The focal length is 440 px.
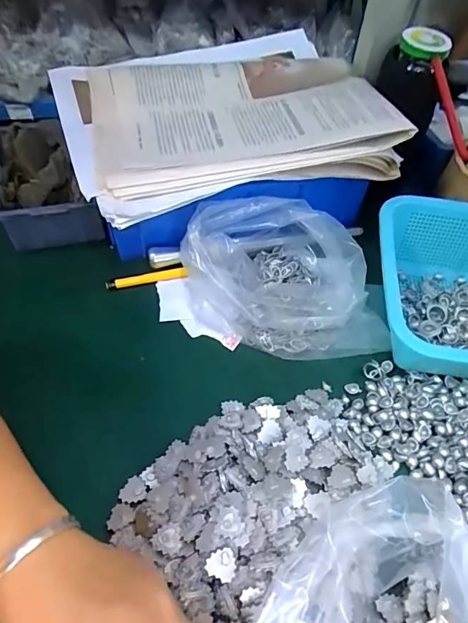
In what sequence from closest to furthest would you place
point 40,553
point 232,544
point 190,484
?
point 40,553 → point 232,544 → point 190,484

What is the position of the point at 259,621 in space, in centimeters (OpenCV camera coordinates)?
(1.3, 15.9, 21.2)

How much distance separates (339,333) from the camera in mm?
410

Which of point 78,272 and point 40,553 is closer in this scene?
point 40,553

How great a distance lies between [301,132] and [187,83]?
0.452 ft

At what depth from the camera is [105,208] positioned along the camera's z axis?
377 millimetres

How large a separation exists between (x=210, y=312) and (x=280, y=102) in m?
0.223

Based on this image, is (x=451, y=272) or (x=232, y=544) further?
(x=451, y=272)

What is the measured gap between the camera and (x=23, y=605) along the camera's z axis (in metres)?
0.206

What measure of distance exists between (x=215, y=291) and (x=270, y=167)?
0.119 m

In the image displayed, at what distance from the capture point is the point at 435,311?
1.413ft

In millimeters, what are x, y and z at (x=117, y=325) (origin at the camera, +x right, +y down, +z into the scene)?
(-108, 14, 418)

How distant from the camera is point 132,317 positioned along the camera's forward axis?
42.2 cm

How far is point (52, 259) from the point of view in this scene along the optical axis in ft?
1.537

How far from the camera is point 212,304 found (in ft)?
1.363

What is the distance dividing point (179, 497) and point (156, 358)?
0.137 metres

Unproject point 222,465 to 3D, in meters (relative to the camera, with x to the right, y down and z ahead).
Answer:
(-0.008, 0.111, 0.307)

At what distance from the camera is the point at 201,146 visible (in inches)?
15.93

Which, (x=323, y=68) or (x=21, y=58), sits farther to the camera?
(x=21, y=58)

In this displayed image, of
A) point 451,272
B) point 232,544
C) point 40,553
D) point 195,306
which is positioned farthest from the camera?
point 451,272

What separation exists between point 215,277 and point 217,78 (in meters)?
0.215

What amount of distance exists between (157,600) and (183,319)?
24.7 centimetres

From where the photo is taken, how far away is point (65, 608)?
8.04 inches
